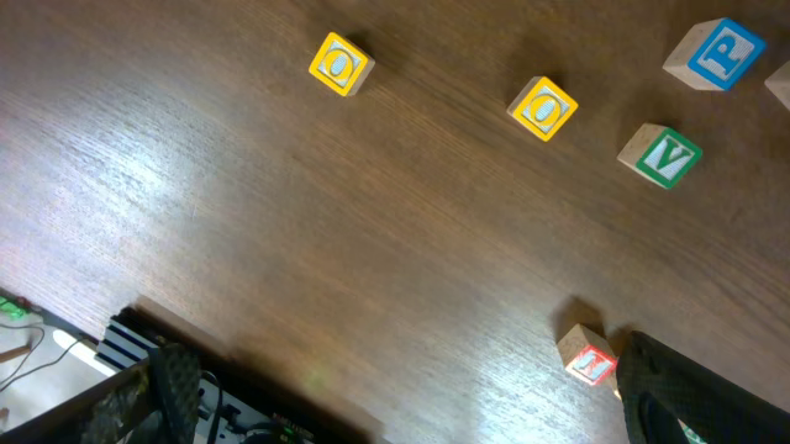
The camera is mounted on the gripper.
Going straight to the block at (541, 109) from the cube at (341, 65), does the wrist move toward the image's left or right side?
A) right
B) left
A

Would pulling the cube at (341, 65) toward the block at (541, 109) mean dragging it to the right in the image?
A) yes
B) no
A

